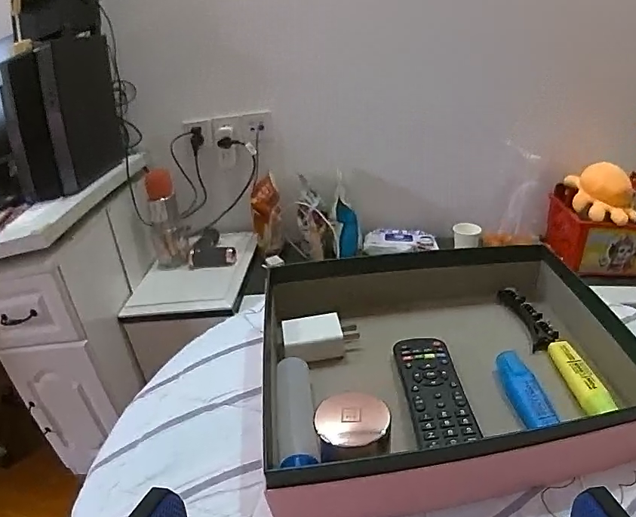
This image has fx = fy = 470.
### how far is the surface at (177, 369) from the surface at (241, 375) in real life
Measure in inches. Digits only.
2.6

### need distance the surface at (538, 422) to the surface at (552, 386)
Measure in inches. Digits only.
2.3

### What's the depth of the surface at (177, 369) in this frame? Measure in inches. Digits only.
15.7

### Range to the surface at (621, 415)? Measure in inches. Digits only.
9.0

